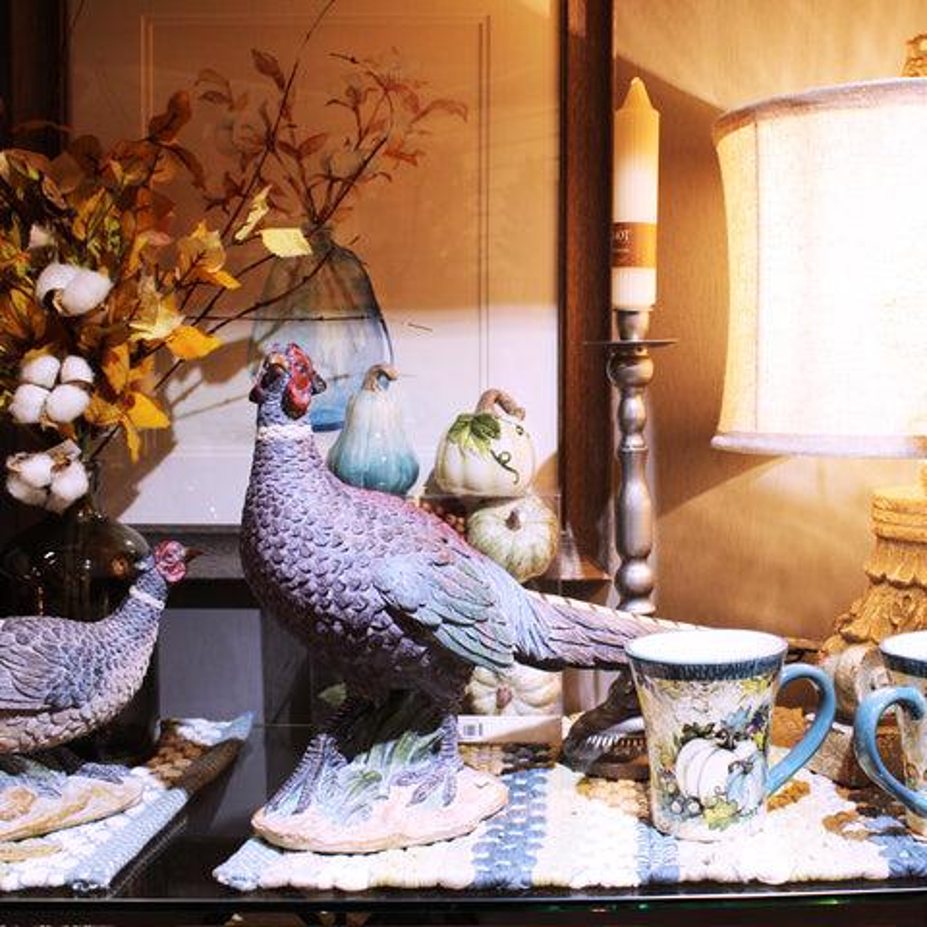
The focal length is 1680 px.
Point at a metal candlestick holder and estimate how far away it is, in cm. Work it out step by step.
Pixel: (632, 458)
Edges: (632, 311), (636, 613)
Size in pixels = √((636 - 632)² + (613 - 311)²) = 302 px
Real size ≈ 20.7 cm
Distance = focal length · real size / size in pixels = 1680 · 20.7 / 302 = 115.2 cm
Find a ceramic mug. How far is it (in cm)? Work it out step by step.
Pixel: (717, 727)
Edges: (713, 839), (721, 630)
Size in pixels = √((721 - 713)² + (839 - 630)²) = 209 px
Real size ≈ 12.5 cm
Distance = focal length · real size / size in pixels = 1680 · 12.5 / 209 = 100.5 cm
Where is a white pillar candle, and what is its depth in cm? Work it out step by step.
Pixel: (636, 199)
Edges: (632, 308), (638, 78)
Size in pixels = √((638 - 632)² + (308 - 78)²) = 230 px
Real size ≈ 15.6 cm
Distance = focal length · real size / size in pixels = 1680 · 15.6 / 230 = 113.9 cm
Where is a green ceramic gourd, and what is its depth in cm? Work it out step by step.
Pixel: (375, 439)
Edges: (371, 367), (377, 489)
Size in pixels = √((377 - 371)² + (489 - 367)²) = 122 px
Real size ≈ 8.5 cm
Distance = focal length · real size / size in pixels = 1680 · 8.5 / 122 = 117.0 cm
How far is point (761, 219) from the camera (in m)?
1.094
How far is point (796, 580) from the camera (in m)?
1.301
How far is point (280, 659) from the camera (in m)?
1.297
